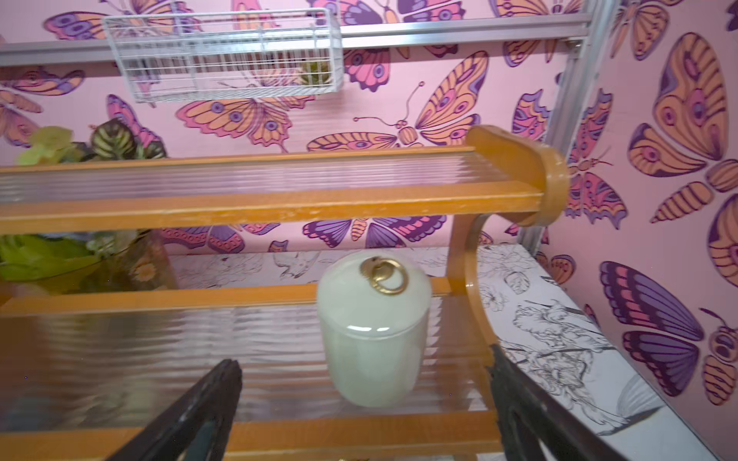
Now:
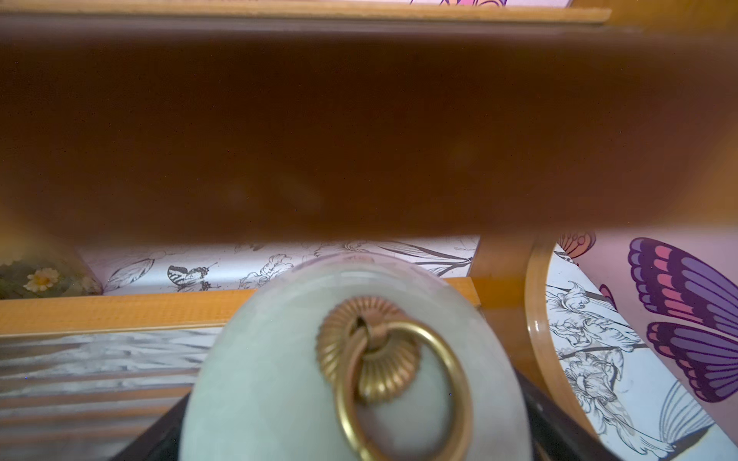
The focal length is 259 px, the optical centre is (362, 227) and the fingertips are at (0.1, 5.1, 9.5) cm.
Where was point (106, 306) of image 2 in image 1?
[218, 293]
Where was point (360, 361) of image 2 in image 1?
[374, 270]
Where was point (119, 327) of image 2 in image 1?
[229, 304]
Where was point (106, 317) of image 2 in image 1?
[222, 298]
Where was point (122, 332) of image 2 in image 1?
[231, 307]
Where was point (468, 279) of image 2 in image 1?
[445, 278]
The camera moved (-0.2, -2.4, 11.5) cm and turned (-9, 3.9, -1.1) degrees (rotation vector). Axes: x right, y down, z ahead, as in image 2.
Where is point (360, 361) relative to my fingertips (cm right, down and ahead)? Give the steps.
Same point in image 1: (374, 270)
Lens distortion: small
Without the rotation = (374, 270) rotated by (9, -3.9, 1.1) degrees = (356, 229)
Shift in y = 229 − 361 = -132 px
Pixels from centre = 229 − 227 = 2 px
Depth = (focal length × move down − pixels from centre × move ahead) / shift = (259 × (-2.4) − 2 × 11.5) / (-132) = (-621.6 − 23) / (-132) = -644.6 / (-132) = 4.9 cm
Right of the camera = (x − centre x) × depth / focal length = (360 − 362) × 4.9 / 259 = 0.0 cm
Down from the camera = (y − centre y) × depth / focal length = (361 − 227) × 4.9 / 259 = 2.5 cm
Offset = (right, down, depth) − fingertips = (0.0, 2.5, 4.9) − (0.1, 5.1, 9.5) = (-0.1, -2.6, -4.6) cm
Between the fingers? no
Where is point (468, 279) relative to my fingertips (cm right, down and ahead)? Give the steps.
Same point in image 1: (445, 278)
Lens distortion: small
Without the rotation = (445, 278) rotated by (9, -3.9, 1.1) degrees = (424, 237)
Shift in x = 424 − 468 = -44 px
Pixels from centre = 424 − 362 = 62 px
Depth = (focal length × move right − pixels from centre × move ahead) / shift = (259 × (-0.2) − 62 × 11.5) / (-44) = (-51.8 − 713) / (-44) = -764.8 / (-44) = 17.4 cm
Right of the camera ≈ 7.1 cm
Down from the camera ≈ 3.3 cm
Offset = (right, down, depth) − fingertips = (7.1, 3.3, 17.4) − (0.1, 5.1, 9.5) = (7.0, -1.8, 7.9) cm
Between the fingers? no
